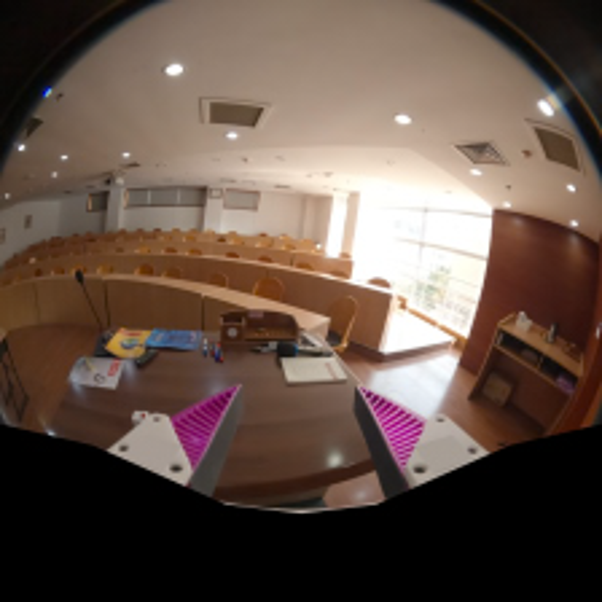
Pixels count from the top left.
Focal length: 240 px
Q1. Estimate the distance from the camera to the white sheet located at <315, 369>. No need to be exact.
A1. around 98 cm

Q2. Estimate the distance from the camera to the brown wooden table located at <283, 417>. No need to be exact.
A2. around 69 cm

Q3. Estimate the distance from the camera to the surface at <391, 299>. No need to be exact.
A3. around 284 cm

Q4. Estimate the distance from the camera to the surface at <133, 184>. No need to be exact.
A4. around 450 cm

